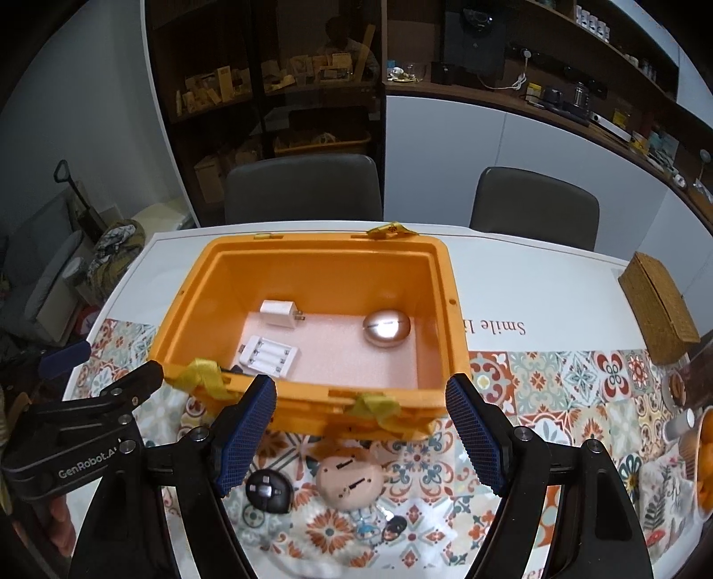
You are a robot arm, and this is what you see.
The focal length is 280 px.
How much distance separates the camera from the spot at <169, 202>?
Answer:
The image puts the spot at <169, 202> at a depth of 124.9 centimeters.
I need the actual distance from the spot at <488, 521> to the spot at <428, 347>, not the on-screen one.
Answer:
Taking depth into account, the spot at <488, 521> and the spot at <428, 347> are 23.0 centimeters apart.
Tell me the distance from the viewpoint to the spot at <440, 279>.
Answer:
The distance from the camera to the spot at <440, 279> is 26.8 centimeters.
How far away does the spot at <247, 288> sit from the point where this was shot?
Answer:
The distance from the camera to the spot at <247, 288> comes out to 36.2 centimeters.
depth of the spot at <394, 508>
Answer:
Judging by eye, the spot at <394, 508> is 24.5 centimeters from the camera.
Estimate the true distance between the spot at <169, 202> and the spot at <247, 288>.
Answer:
Measured in 3D, the distance from the spot at <169, 202> to the spot at <247, 288> is 144.2 centimeters.
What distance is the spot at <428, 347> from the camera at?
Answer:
The distance from the camera to the spot at <428, 347> is 28.3 centimeters.
